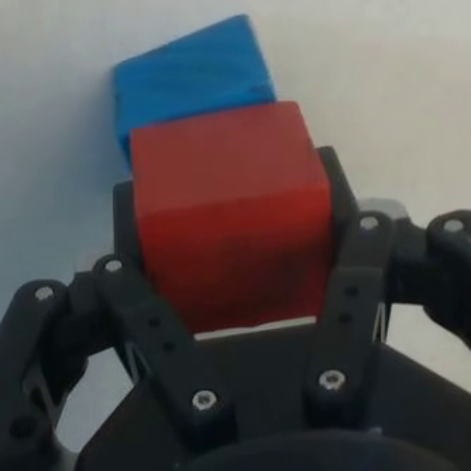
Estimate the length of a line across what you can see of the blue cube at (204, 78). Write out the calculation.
True span ~ 4.9 cm
Opposite edges: (114, 117), (261, 55)
Span in pixels = sqrt((261 - 114)**2 + (117 - 55)**2) = 160 px
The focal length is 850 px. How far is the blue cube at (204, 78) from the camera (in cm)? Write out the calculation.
Distance = focal length * true span / span in pixels = 850 * 4.9 / 160 = 26.0 cm
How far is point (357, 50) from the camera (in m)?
0.300
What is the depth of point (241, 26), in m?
0.282
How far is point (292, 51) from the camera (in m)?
0.298
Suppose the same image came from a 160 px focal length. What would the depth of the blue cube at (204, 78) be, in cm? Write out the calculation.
Distance = focal length * true span / span in pixels = 160 * 4.9 / 160 = 4.9 cm
